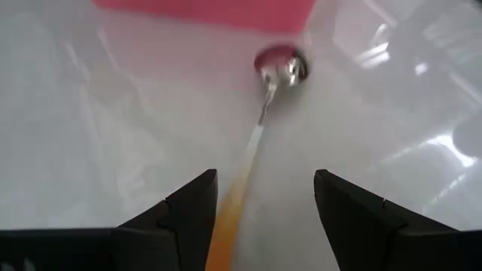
Question: Let me know the depth of the spoon at 280,61.
Answer: 151mm.

Question: What left/right and up/down correction puts the spoon at 280,61 dead ahead of the jaws?
Answer: 13mm right, 48mm up.

